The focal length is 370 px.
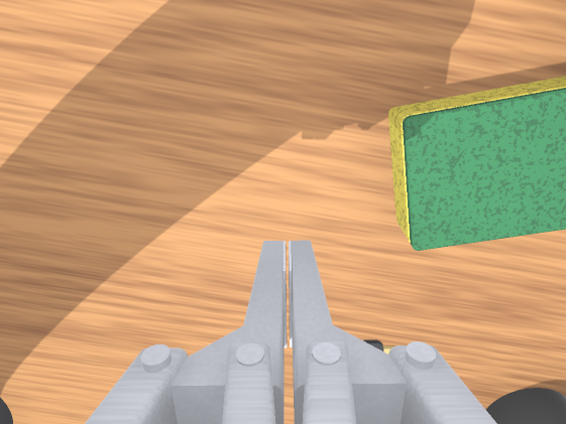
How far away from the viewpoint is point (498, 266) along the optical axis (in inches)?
9.65

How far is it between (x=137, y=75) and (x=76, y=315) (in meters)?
0.178

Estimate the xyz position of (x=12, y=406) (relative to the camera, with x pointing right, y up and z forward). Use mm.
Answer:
(-223, -160, 311)

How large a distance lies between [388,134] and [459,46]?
56mm

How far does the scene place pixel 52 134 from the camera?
220mm

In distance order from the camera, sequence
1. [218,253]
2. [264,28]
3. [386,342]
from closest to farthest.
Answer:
[264,28] → [218,253] → [386,342]

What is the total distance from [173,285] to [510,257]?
225 millimetres

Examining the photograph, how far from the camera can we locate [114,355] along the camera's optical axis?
0.285 meters

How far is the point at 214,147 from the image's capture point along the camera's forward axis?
22.0 cm

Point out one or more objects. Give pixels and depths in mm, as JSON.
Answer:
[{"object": "sponge", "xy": [502, 161], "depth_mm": 180}]

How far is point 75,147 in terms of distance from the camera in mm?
223

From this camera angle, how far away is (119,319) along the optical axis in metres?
0.272

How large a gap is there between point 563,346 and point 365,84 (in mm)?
240

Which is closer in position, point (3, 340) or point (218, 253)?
point (218, 253)

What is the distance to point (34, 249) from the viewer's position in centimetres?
25.1

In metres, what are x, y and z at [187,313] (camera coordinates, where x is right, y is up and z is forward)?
(-0.068, -0.073, 0.268)

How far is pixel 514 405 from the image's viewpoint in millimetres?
280
